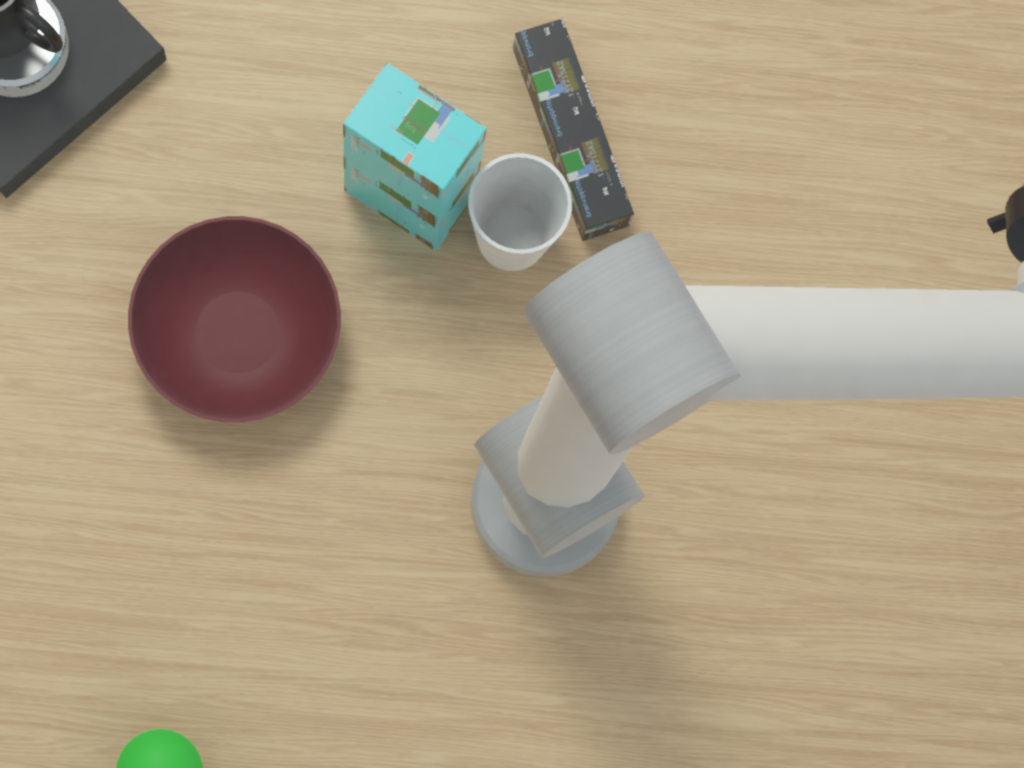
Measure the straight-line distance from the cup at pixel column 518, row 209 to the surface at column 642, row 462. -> 0.23 m
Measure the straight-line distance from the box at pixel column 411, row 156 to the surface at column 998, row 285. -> 0.52 m
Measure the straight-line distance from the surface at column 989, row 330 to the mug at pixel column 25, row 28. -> 0.83 m
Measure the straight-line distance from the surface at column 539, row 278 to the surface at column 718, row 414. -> 0.18 m
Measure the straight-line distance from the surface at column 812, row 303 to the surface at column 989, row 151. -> 0.66 m
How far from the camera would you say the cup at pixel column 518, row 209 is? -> 2.07 m
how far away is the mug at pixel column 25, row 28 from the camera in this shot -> 1.98 m
